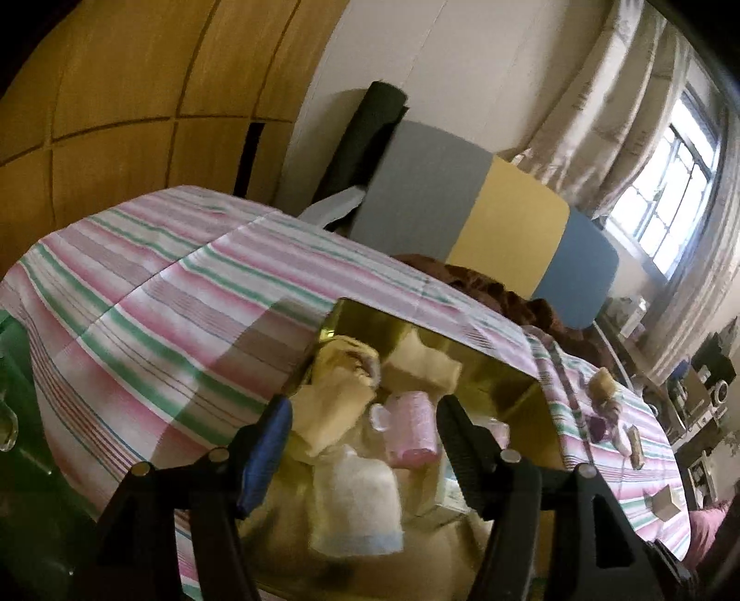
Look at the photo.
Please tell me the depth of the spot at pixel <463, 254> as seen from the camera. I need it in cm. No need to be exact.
98 centimeters
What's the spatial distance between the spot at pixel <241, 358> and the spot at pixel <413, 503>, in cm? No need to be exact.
20 centimeters
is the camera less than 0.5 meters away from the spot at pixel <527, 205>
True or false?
False
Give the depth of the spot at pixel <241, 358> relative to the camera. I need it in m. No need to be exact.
0.25 meters
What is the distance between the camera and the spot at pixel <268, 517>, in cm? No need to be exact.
16 centimeters
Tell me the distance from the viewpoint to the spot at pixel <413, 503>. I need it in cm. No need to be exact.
20 centimeters
